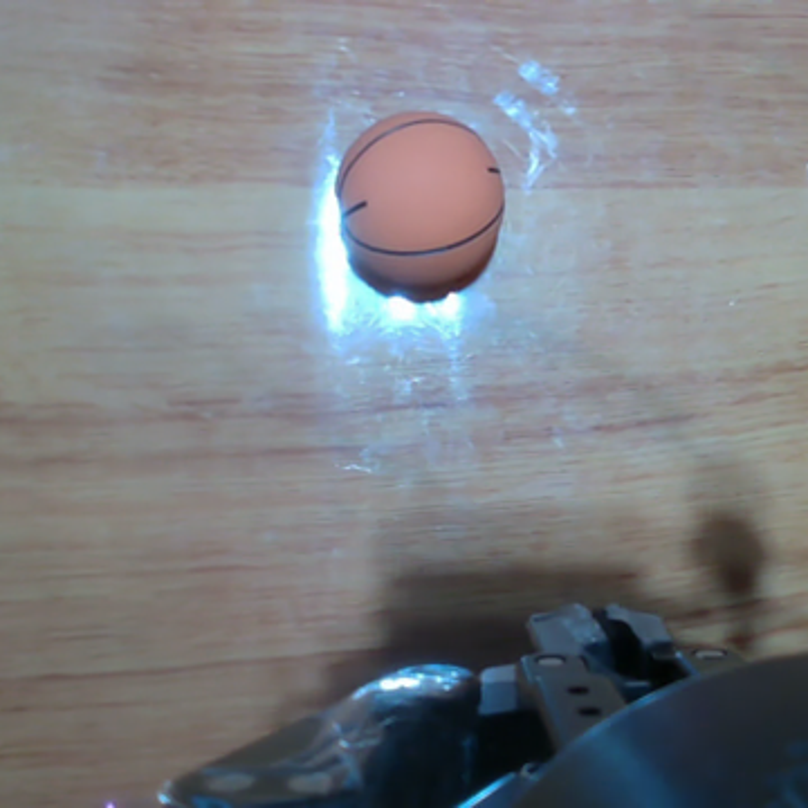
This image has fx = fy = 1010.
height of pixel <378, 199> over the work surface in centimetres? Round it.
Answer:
5
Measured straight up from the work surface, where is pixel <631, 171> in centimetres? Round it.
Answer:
0
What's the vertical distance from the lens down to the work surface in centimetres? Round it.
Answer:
39
